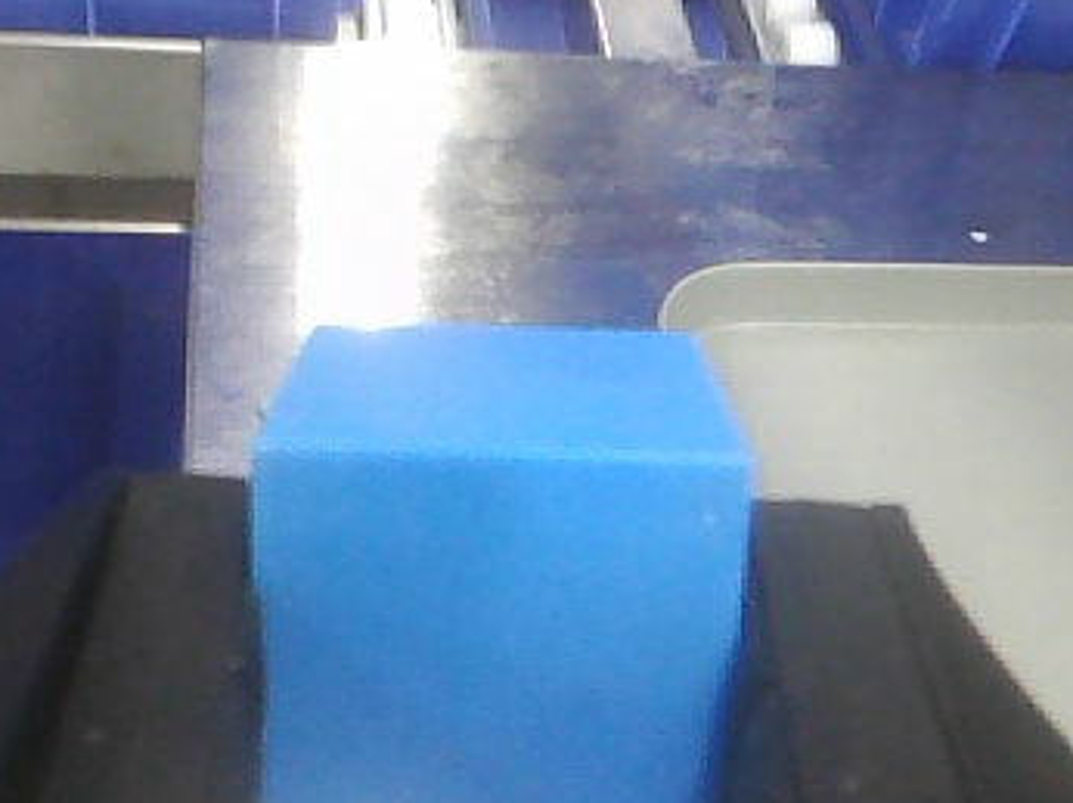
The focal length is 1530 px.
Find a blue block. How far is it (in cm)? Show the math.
Position in the image: (500, 510)
Opposite edges: (264, 604), (738, 616)
Apparent span = √((738 − 264)² + (616 − 604)²) = 474 px
Real span ≈ 3.2 cm
Distance = focal length × real span ÷ apparent span = 1530 × 3.2 ÷ 474 = 10.3 cm
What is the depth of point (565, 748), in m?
0.109
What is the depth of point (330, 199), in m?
0.477
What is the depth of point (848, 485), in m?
0.400
